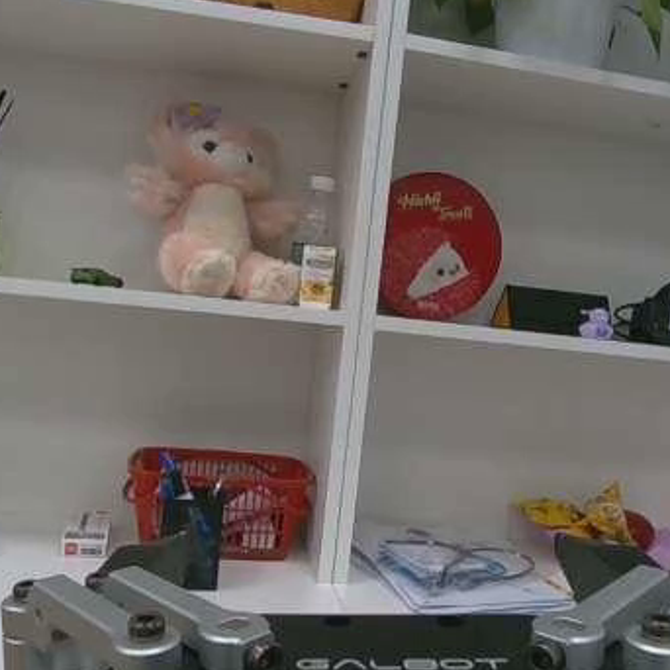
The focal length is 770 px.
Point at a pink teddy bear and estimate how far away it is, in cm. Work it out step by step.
Position in the image: (210, 189)
Edges: (133, 201), (294, 205)
Size in pixels = √((294 - 133)² + (205 - 201)²) = 161 px
Actual size ≈ 20.2 cm
Distance = focal length · actual size / size in pixels = 770 · 20.2 / 161 = 96.6 cm
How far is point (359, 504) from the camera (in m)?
1.14
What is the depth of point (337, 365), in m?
0.90
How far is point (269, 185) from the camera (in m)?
1.01
